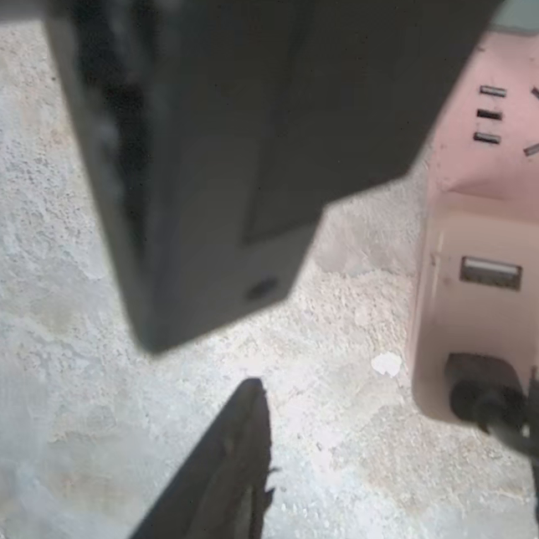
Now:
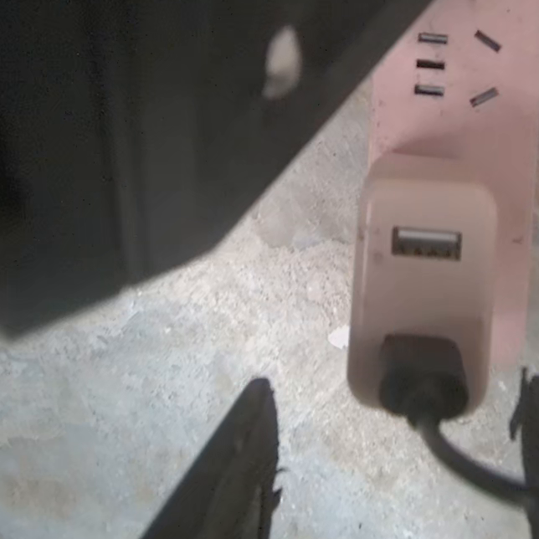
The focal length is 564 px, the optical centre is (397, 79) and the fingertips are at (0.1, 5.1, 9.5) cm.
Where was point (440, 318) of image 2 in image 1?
[499, 342]
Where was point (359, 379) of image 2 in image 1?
[426, 391]
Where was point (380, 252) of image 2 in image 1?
[449, 277]
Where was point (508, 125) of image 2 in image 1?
out of view
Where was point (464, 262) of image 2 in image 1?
[522, 293]
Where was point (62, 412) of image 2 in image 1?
[117, 411]
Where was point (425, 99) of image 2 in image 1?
[483, 145]
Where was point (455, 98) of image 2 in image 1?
[510, 147]
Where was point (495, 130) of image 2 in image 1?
out of view
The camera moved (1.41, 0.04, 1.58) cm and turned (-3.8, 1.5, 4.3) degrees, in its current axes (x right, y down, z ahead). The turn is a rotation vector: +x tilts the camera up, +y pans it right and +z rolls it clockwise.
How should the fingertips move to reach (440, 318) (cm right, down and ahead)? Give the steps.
In image 1: (499, 342)
Lens distortion: small
With the camera's turn undone = (499, 342) rotated by (3.8, -1.5, -4.3) degrees = (499, 289)
Disparity in x = 499 - 440 = 59 px
Pixels from centre = 499 - 397 = 102 px
Depth = (focal length * move right - pixels from centre * move ahead) / disparity = (564 * 1.41 - 102 * 1.58) / 59 = (795.24 - 161.16) / 59 = 634.08 / 59 = 10.7 cm
Right of the camera ≈ 0.8 cm
Down from the camera ≈ 4.2 cm
Offset = (right, down, depth) - fingertips = (0.8, 4.2, 10.7) - (0.1, 5.1, 9.5) = (0.7, -0.9, 1.2) cm
Between the fingers? maybe
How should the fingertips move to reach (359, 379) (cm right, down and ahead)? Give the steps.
In image 1: (426, 391)
Lens distortion: small
With the camera's turn undone = (426, 391) rotated by (3.8, -1.5, -4.3) degrees = (432, 341)
Disparity in x = 432 - 359 = 73 px
Pixels from centre = 432 - 397 = 35 px
Depth = (focal length * move right - pixels from centre * move ahead) / disparity = (564 * 1.41 - 35 * 1.58) / 73 = (795.24 - 55.3) / 73 = 739.94 / 73 = 10.1 cm
Right of the camera ≈ -0.7 cm
Down from the camera ≈ 5.0 cm
Offset = (right, down, depth) - fingertips = (-0.7, 5.0, 10.1) - (0.1, 5.1, 9.5) = (-0.8, -0.1, 0.6) cm
Between the fingers? maybe
